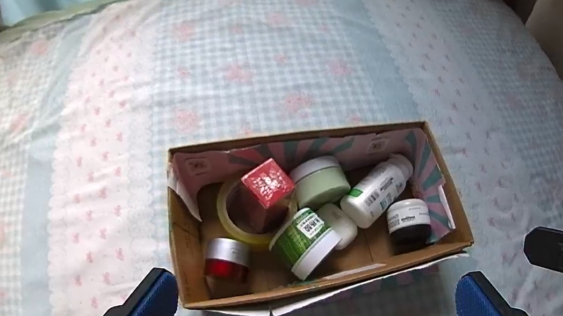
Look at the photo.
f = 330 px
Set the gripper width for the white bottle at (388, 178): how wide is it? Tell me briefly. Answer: Around 4.8 cm across.
